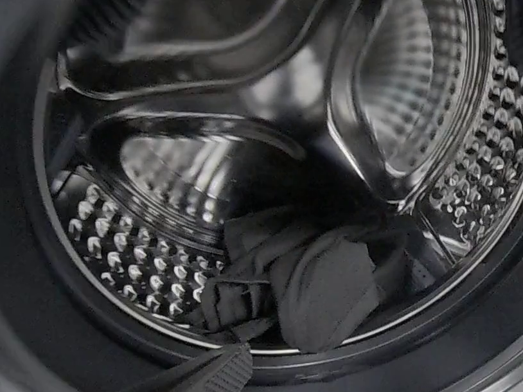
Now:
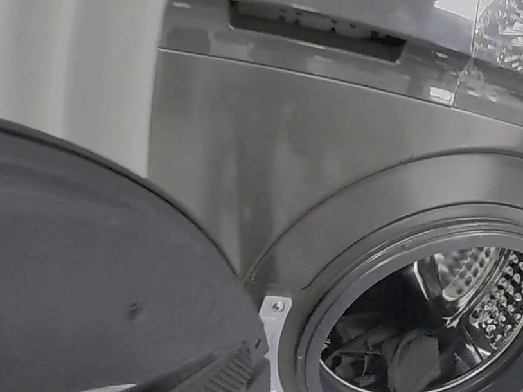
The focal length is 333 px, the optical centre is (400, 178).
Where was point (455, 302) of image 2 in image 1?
[406, 178]
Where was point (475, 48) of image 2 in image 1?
out of view
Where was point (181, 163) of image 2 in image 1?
out of view
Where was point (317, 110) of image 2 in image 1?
out of view
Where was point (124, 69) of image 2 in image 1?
out of view
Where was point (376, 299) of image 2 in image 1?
[282, 185]
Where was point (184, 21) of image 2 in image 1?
out of view
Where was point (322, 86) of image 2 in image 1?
out of view
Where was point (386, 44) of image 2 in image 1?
out of view
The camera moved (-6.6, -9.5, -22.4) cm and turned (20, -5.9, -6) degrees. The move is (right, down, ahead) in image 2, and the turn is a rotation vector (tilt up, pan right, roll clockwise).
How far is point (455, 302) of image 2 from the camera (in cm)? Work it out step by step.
Match in image 1: (406, 178)
Lens distortion: too large to triangulate
Depth ≈ 67.0 cm
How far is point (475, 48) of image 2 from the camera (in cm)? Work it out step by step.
Match in image 1: out of view, so can't triangulate
Depth ≈ 22.4 cm
